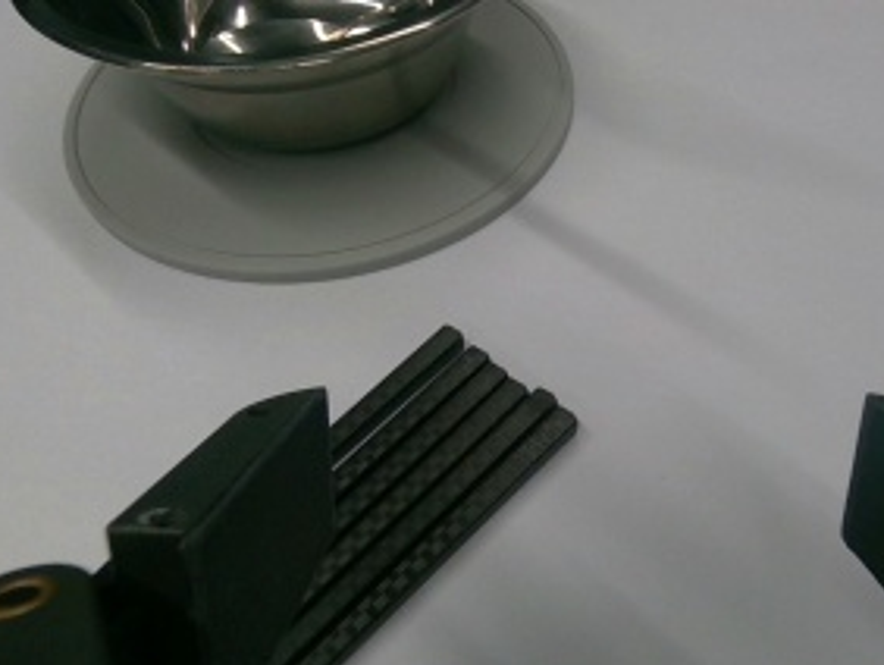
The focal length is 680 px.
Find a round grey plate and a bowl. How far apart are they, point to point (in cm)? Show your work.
Round grey plate: at (239, 211), depth ≈ 19.0 cm
Bowl: at (308, 95), depth ≈ 17.2 cm
Offset in the image plane ≈ 3.5 cm
Depth offset = 19.0 - 17.2 = 1.8 cm
Straight-line distance = √(offset in the image plane² + depth offset²) = √(3.5² + 1.8²) = 3.9 cm
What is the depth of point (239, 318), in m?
0.18
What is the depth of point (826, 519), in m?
0.15
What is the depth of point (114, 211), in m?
0.19
